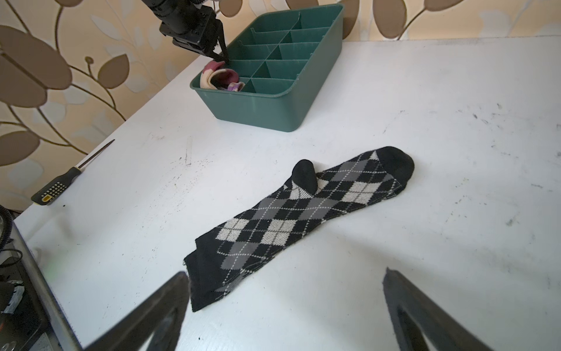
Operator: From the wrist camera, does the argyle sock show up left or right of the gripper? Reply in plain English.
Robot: Horizontally, the argyle sock is offset from the gripper to the right.
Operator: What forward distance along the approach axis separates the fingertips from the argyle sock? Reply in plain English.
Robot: For the fingertips to be even with the argyle sock, the arm must advance 15.9 cm.
